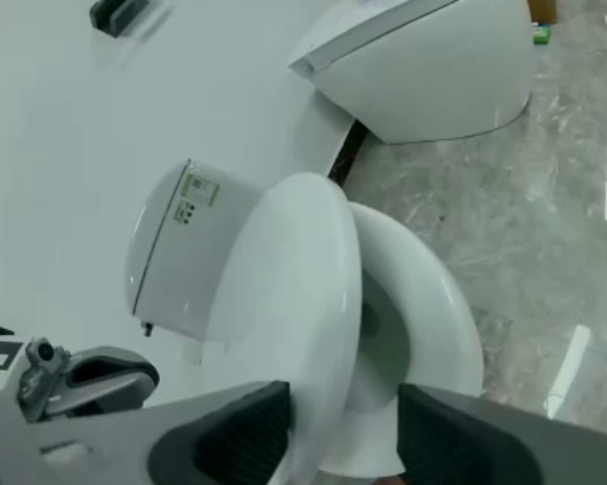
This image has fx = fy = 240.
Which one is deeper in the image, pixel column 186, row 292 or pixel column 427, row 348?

pixel column 186, row 292

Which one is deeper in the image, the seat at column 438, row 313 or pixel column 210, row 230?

pixel column 210, row 230

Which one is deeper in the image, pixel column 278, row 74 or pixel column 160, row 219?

pixel column 278, row 74

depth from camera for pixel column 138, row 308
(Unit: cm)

48.6 centimeters

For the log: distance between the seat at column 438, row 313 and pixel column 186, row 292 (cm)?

51.8 centimeters

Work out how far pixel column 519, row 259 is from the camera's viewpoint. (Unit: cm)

43.6 centimeters

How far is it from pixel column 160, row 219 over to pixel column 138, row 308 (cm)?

20.2 centimeters

